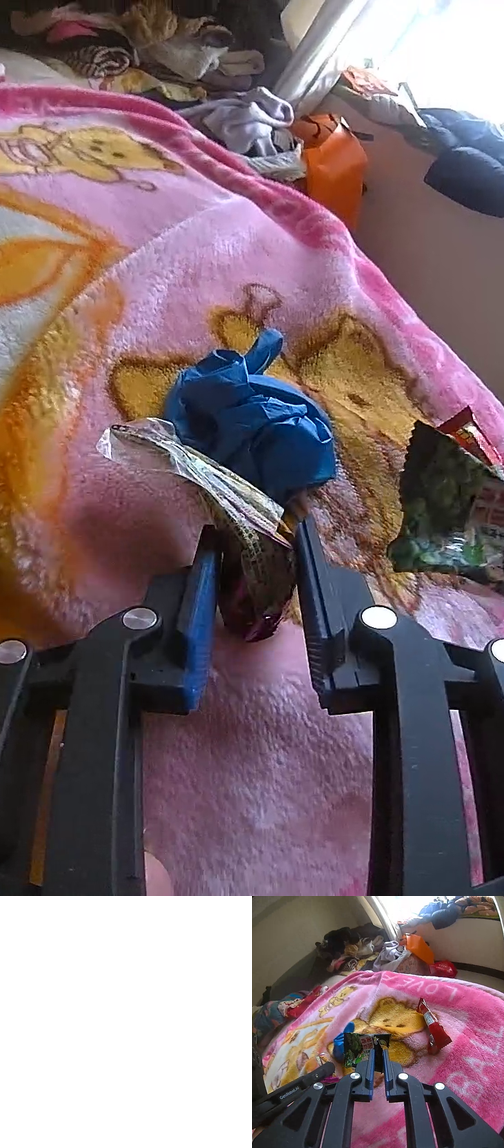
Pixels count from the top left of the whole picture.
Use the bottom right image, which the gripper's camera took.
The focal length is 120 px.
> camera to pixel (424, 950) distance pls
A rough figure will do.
About 43 inches.
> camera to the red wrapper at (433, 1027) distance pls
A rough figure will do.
About 6 inches.
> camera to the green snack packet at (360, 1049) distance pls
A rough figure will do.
About 6 inches.
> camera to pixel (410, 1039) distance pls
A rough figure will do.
About 7 inches.
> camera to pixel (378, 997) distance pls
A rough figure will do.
About 12 inches.
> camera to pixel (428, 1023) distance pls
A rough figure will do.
About 6 inches.
